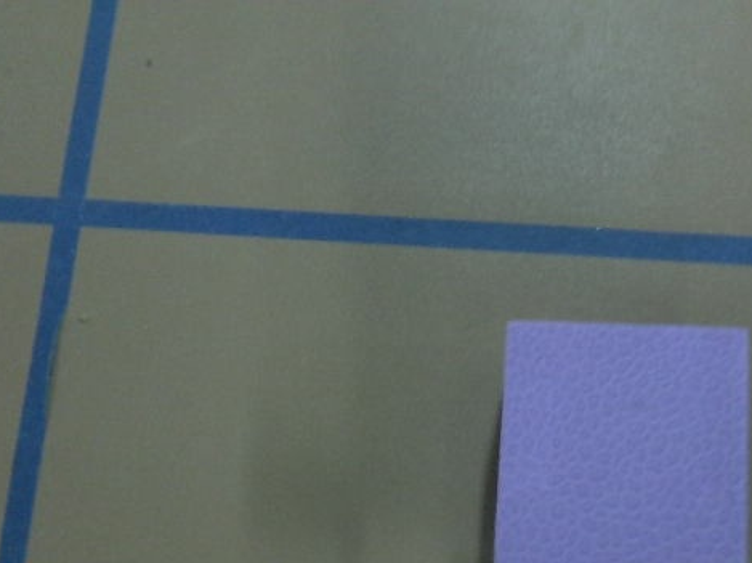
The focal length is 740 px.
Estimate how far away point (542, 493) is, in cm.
18.3
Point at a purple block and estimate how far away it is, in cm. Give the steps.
Position in the image: (626, 424)
Edge pixels: (500, 445), (747, 453)
Apparent span = sqrt((747 - 500)**2 + (453 - 445)**2) = 247 px
Actual span ~ 6.1 cm
Depth = focal length * actual span / apparent span = 740 * 6.1 / 247 = 18.3 cm
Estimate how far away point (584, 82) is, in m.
0.260
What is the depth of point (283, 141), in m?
0.263
